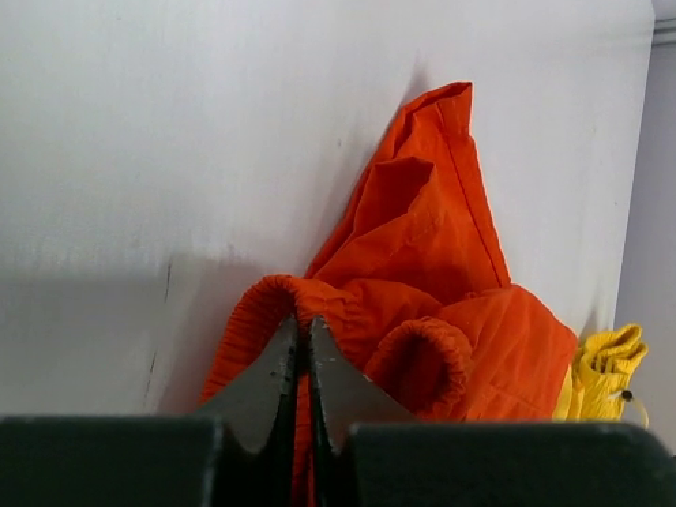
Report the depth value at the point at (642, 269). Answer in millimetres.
826 mm.
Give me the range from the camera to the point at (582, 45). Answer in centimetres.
48.2 cm.
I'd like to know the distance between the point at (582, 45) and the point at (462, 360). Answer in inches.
16.7 in.
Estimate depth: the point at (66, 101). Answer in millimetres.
117 mm.
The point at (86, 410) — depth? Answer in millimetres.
127 mm.
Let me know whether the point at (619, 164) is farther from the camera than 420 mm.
Yes.
